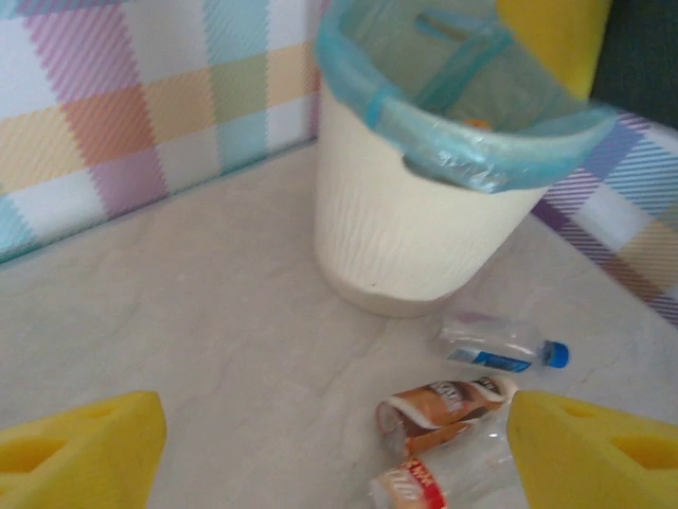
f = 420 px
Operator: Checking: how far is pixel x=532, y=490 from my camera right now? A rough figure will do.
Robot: 84 mm
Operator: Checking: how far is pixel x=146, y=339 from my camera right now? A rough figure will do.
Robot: 470 mm
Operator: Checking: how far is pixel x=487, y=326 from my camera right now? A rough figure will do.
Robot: 492 mm
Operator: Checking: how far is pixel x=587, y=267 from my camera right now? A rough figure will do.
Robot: 633 mm
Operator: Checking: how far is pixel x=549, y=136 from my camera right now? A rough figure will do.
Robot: 292 mm
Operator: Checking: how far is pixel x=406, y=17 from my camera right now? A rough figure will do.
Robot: 457 mm
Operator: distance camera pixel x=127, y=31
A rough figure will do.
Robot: 432 mm
